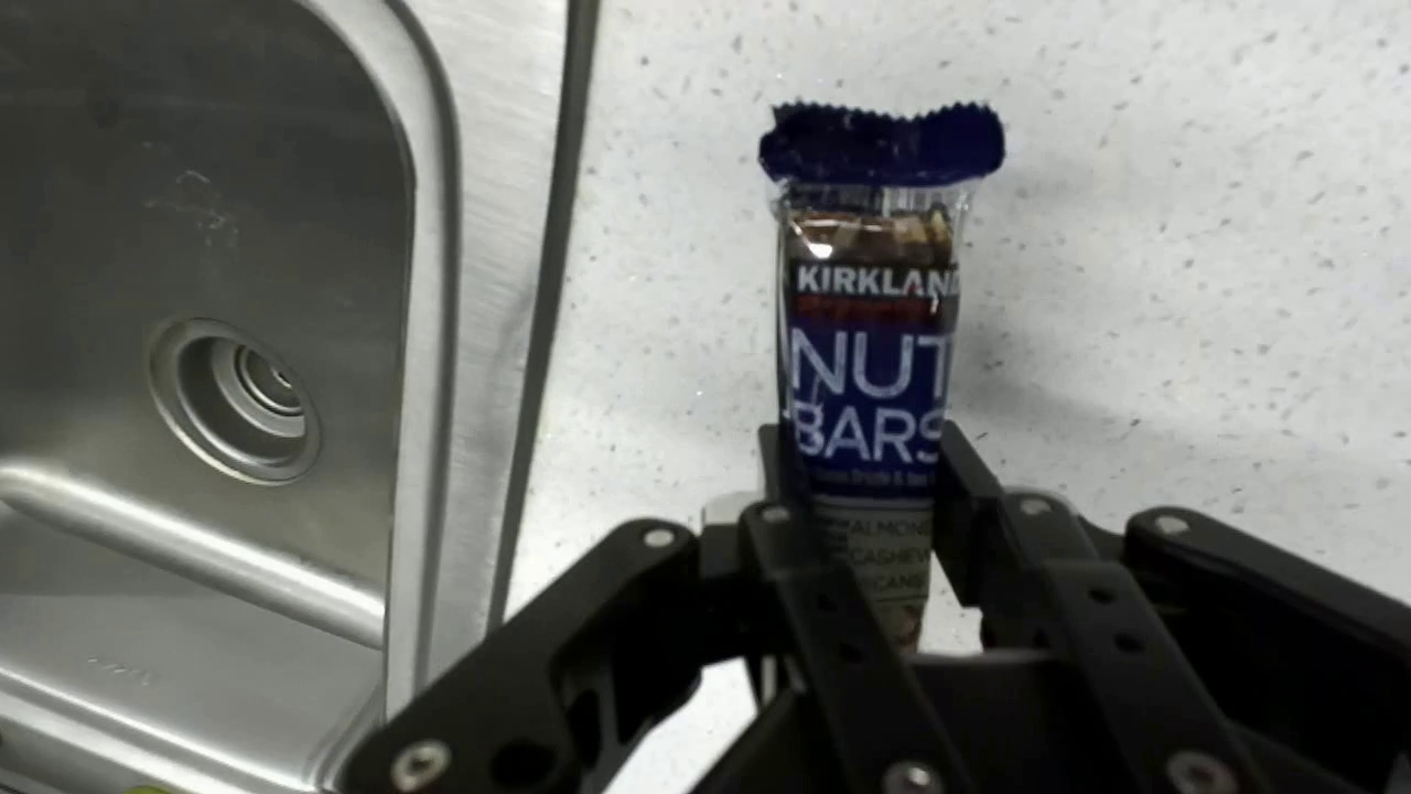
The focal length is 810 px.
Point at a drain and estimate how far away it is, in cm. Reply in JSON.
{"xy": [233, 398], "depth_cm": 48.8}
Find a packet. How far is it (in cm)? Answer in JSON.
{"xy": [874, 172], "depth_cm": 14.7}
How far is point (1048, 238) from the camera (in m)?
0.199
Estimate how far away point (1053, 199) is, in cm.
19.5
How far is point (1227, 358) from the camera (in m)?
0.204
